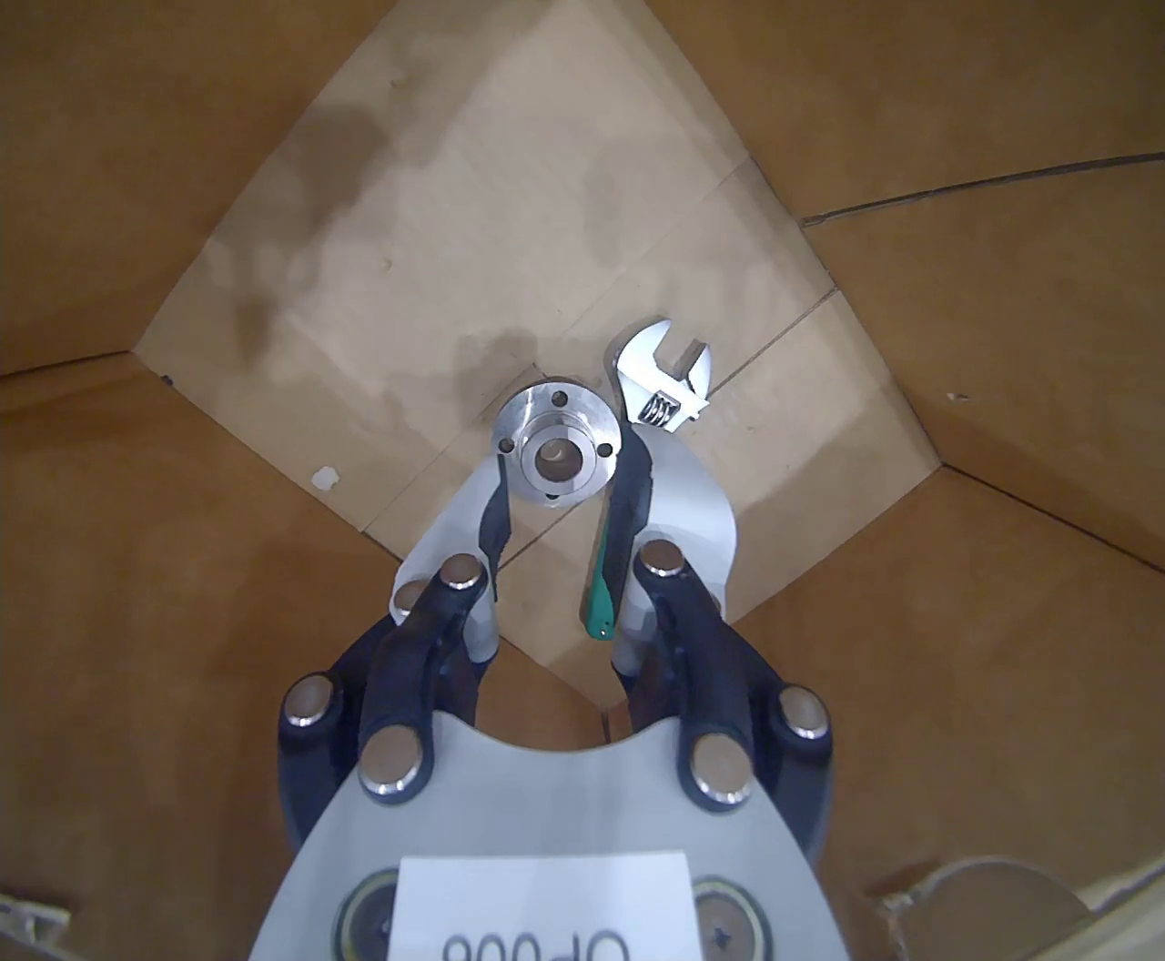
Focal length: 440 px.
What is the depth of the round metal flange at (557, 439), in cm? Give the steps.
Actual span ≈ 5.1 cm
Edge pixels: (536, 384), (581, 501)
Span in the image = √((581 − 536)² + (501 − 384)²) = 125 px
Depth = focal length × actual span / span in the image = 440 × 5.1 / 125 = 18.0 cm
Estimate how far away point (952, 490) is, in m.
0.20
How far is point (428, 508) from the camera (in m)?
0.20
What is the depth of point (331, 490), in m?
0.19
